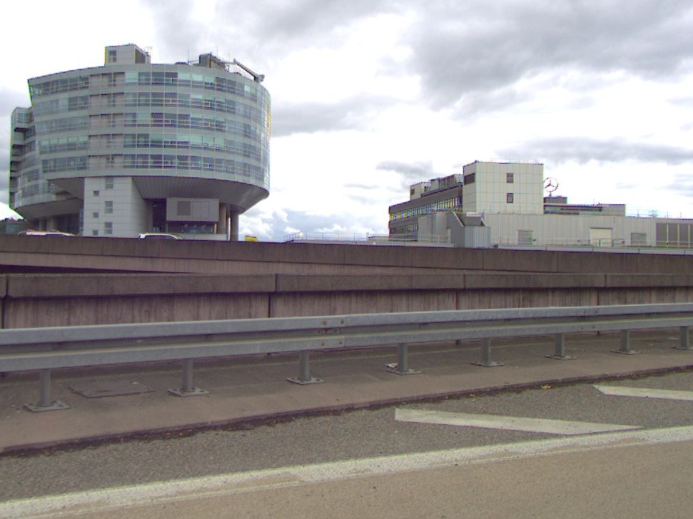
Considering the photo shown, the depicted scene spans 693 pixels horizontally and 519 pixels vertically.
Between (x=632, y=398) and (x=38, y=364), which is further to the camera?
(x=632, y=398)

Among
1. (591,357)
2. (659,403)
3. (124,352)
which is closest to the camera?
(124,352)

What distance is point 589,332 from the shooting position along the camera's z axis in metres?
12.0

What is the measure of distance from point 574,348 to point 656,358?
0.92 metres

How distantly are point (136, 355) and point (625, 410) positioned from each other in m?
4.38

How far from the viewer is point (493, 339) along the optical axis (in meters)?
10.7

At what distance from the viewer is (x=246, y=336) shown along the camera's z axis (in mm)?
6525

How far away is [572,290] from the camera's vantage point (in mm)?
11749

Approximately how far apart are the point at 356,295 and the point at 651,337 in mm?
5168

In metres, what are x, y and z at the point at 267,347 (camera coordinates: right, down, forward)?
(-0.74, 0.77, 6.65)

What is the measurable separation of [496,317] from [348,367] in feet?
6.28

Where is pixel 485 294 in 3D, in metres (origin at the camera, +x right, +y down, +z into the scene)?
(1.83, 0.45, 10.57)

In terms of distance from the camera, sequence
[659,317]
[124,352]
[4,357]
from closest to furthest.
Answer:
1. [4,357]
2. [124,352]
3. [659,317]

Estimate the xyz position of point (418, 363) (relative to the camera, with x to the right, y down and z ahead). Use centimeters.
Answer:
(76, 112, 848)

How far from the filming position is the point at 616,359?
9.53 m

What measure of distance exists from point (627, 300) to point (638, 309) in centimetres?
210

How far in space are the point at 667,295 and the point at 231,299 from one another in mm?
8208

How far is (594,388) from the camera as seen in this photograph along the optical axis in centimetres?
805

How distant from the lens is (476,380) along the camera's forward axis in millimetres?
7681

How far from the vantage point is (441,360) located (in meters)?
8.72

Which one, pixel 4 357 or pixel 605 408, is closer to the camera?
pixel 4 357

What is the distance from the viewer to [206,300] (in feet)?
25.3

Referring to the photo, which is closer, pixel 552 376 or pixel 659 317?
pixel 552 376
